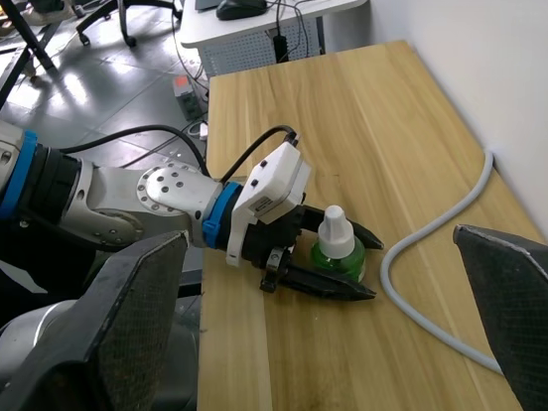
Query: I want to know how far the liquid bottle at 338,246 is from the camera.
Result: 30.8 centimeters.
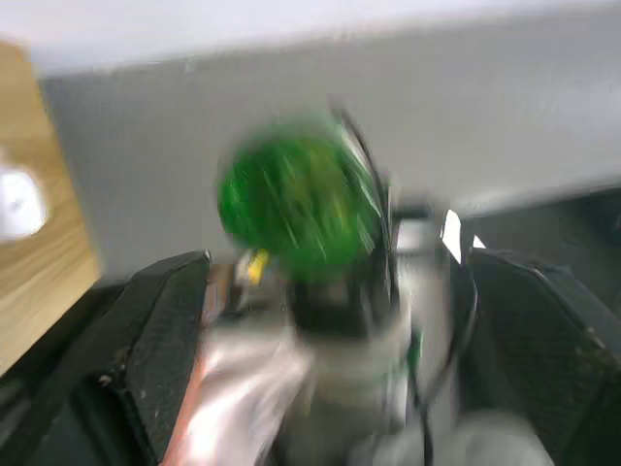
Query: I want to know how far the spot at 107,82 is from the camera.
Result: 62.0 centimeters.
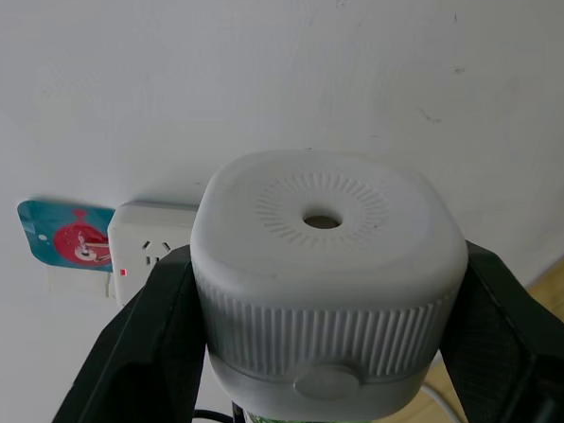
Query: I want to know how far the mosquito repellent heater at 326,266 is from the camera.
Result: 6.6 centimeters.
